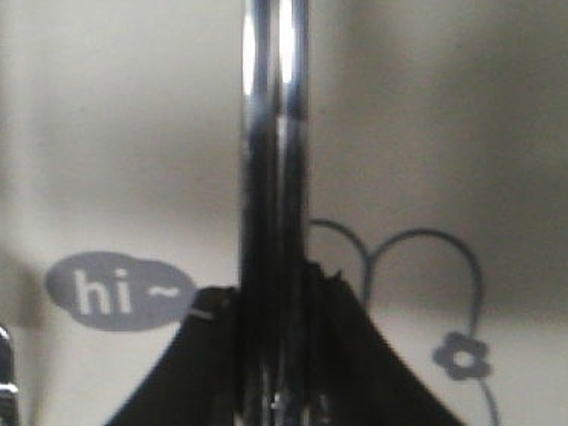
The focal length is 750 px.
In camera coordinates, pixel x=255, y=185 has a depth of 11.4 cm.
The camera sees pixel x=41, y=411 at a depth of 16.9 cm.
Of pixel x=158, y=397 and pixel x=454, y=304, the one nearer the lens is pixel x=158, y=397.
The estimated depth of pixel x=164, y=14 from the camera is 13.7 cm.
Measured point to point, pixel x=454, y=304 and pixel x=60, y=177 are 8.3 cm apart.
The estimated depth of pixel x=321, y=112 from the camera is 14.3 cm.
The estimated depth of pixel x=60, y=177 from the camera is 14.9 cm.
